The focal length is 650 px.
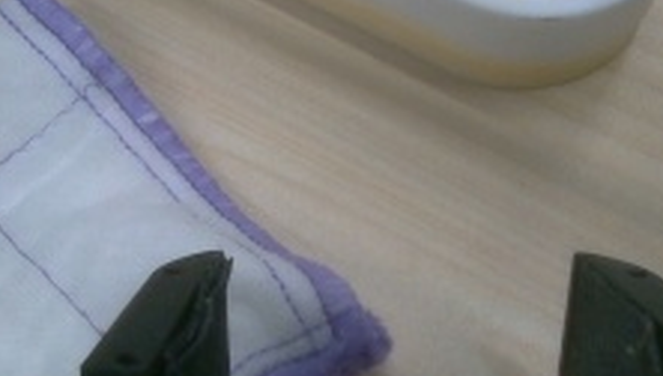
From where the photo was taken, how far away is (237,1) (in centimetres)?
17.8

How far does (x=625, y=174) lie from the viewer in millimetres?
147

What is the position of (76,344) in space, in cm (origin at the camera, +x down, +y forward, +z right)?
(2.9, 11.6, -4.6)

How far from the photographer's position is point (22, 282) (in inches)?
5.42

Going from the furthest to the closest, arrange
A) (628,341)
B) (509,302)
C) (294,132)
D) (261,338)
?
(294,132) > (509,302) > (261,338) > (628,341)

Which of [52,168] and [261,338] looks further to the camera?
[52,168]

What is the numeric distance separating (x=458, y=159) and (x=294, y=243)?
1.68 inches

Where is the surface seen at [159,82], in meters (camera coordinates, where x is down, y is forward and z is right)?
(-0.026, 0.168, -0.043)

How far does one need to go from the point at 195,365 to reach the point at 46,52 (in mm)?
114

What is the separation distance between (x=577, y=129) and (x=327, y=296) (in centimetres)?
7.6

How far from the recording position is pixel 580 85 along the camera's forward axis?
0.16 metres

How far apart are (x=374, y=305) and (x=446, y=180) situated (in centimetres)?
3.4

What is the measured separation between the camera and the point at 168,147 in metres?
0.15

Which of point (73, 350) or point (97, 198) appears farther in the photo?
point (97, 198)

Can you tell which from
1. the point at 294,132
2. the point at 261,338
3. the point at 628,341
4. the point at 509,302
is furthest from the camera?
the point at 294,132

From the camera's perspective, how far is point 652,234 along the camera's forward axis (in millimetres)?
140

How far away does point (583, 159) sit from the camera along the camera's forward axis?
149 mm

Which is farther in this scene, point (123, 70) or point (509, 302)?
point (123, 70)

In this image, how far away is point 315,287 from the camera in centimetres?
11.4

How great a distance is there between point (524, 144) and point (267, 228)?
63mm

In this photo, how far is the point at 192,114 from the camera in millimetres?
163

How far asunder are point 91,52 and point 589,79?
121 millimetres

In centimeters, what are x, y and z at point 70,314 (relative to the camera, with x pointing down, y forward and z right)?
(2.4, 12.2, -5.0)
